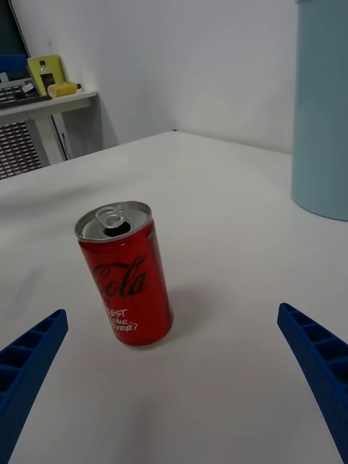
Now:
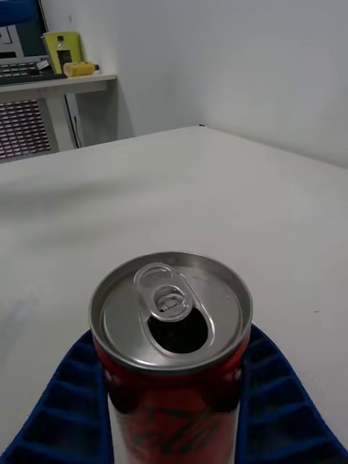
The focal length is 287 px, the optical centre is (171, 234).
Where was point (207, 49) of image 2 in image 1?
[171, 65]
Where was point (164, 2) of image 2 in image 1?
[131, 27]
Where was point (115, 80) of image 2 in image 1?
[97, 96]
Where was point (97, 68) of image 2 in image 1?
[79, 87]
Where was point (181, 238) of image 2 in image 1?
hidden
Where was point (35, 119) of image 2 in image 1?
[24, 140]
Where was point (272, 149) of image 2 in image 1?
[232, 145]
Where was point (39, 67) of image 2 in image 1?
[25, 90]
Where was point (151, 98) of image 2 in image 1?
[130, 111]
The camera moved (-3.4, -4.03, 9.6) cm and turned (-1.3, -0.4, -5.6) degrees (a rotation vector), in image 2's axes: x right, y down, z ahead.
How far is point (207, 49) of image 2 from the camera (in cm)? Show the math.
Match in image 1: (171, 65)
Lens distortion: small
Corrected for the turn = (171, 65) rotated by (1.3, 0.4, 5.6) degrees = (190, 57)
Parallax in x = 190 - 207 = -17 px
Pixels from centre = 190 - 171 = 19 px
Depth = (focal length × move right - pixels from centre × move ahead) / parallax = (287 × (-3.4) - 19 × 9.6) / (-17) = (-975.8 - 182.4) / (-17) = -1158.2 / (-17) = 68.1 cm
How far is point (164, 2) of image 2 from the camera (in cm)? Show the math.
Match in image 1: (131, 27)
Lens distortion: too large to triangulate
Depth ≈ 80.0 cm
